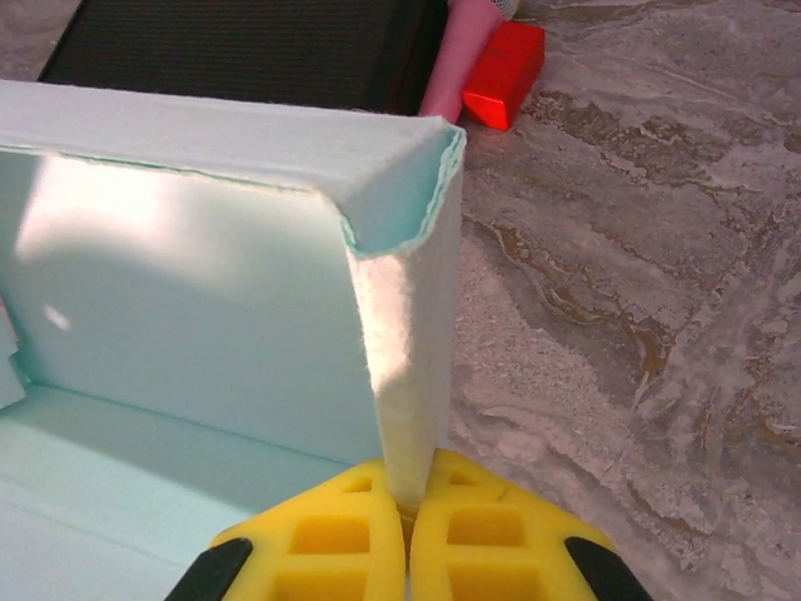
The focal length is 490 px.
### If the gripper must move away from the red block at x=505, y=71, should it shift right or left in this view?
left

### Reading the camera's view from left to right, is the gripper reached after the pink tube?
no

